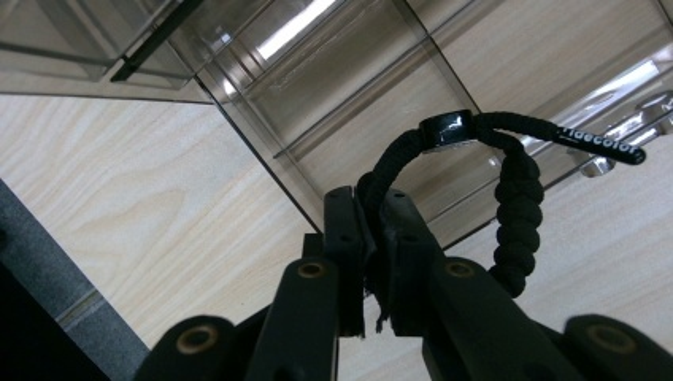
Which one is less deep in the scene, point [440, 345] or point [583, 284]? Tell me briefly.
Point [440, 345] is in front.

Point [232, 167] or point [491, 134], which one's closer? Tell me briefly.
The nearer one is point [491, 134].

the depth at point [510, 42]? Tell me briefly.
About 134 millimeters from the camera.

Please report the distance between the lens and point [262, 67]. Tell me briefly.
Around 150 millimeters.

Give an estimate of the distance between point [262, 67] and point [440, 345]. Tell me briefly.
They're about 129 millimeters apart.

